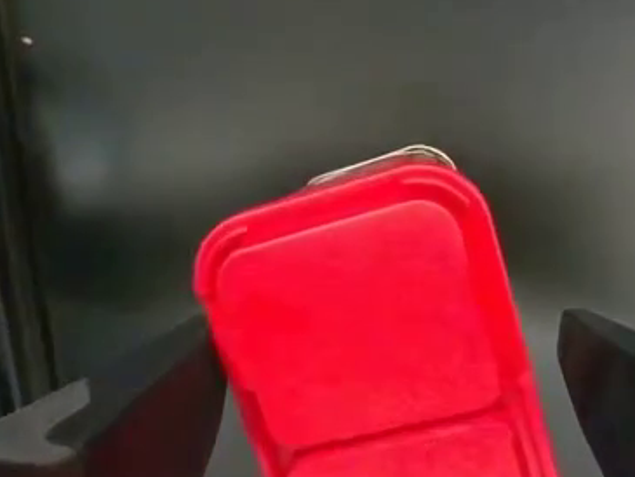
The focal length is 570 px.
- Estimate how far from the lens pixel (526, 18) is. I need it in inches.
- I'd estimate 6 inches.
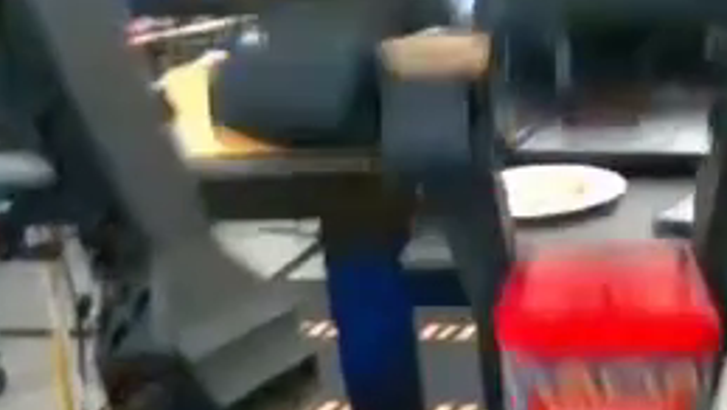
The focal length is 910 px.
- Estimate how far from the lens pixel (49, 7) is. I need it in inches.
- I'd estimate 14 inches.
